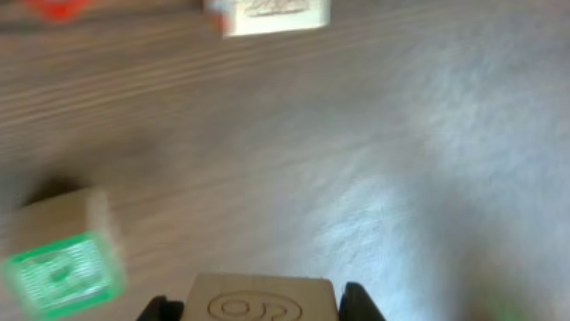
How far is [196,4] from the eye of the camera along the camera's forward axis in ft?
0.505

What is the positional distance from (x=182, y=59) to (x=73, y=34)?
0.037 m

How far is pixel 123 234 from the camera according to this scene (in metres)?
0.182

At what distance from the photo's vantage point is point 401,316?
26.4 cm

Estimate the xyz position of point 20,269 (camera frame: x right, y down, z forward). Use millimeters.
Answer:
(-85, 35, 139)

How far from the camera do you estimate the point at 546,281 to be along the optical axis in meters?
0.298

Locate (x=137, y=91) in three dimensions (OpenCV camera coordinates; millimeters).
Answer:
(-53, -25, 159)

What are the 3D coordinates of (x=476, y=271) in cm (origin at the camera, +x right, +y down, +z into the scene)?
(10.9, 6.3, 27.0)

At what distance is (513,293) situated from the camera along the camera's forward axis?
0.292 meters

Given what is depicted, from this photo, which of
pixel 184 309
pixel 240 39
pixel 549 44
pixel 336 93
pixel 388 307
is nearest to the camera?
pixel 184 309

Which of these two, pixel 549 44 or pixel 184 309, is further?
pixel 549 44

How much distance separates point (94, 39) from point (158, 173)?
0.055 metres

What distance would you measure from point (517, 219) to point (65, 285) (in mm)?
233

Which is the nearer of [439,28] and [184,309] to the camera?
[184,309]

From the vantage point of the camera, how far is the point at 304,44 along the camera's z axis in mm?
174

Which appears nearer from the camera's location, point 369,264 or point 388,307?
point 369,264

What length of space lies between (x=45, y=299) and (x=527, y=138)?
0.747ft

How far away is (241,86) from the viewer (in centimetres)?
17.2

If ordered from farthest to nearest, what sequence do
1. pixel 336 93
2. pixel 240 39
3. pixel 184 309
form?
pixel 336 93, pixel 240 39, pixel 184 309

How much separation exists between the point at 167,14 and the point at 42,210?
0.273 feet

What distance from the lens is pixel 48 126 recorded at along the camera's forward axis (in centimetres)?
15.3

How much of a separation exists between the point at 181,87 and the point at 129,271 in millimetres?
83

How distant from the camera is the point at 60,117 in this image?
153mm
